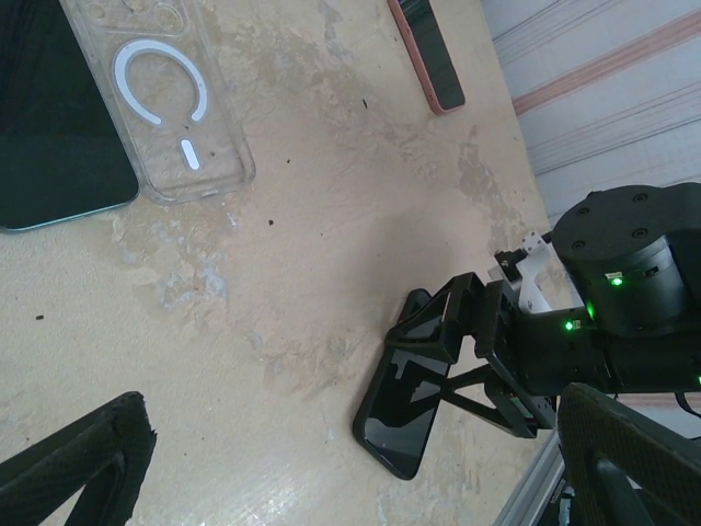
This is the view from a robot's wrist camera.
the spot at pixel x=370, y=294 vs the spot at pixel x=671, y=139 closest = the spot at pixel x=370, y=294
estimated depth of the spot at pixel x=493, y=286 = 12 inches
the spot at pixel x=307, y=178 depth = 13 inches
the spot at pixel x=458, y=410 depth estimate = 16 inches
the spot at pixel x=493, y=286 / the spot at pixel x=307, y=178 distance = 6 inches
farther from lens, the spot at pixel x=563, y=415 or the spot at pixel x=353, y=239 = the spot at pixel x=353, y=239
